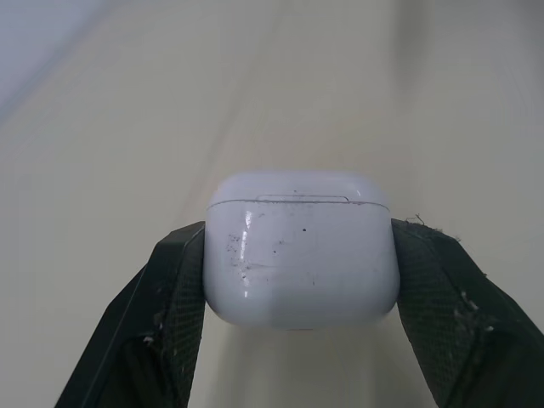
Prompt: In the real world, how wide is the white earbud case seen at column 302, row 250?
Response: Close to 0.048 m.

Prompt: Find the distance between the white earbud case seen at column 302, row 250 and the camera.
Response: It's 0.079 m away.

